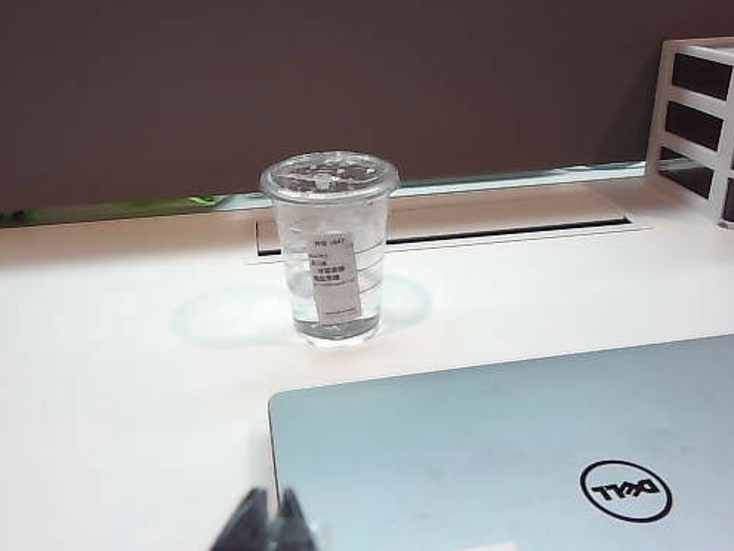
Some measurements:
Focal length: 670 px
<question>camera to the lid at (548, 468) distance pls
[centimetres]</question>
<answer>33.7</answer>
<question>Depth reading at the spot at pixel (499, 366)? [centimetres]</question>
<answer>41.7</answer>
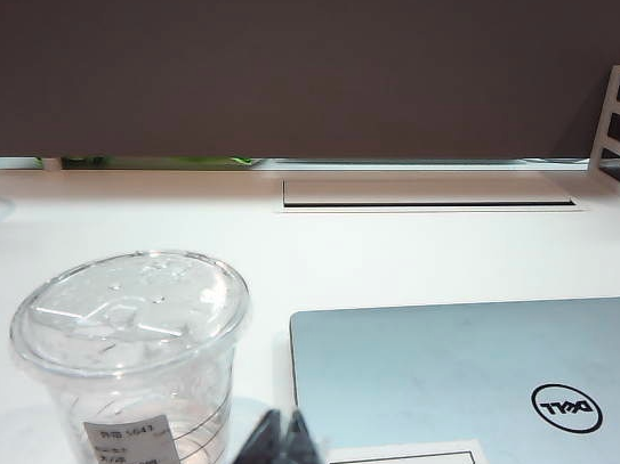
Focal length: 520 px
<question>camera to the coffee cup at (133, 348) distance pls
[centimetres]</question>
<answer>20.1</answer>
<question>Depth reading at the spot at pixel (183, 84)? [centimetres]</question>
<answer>67.7</answer>
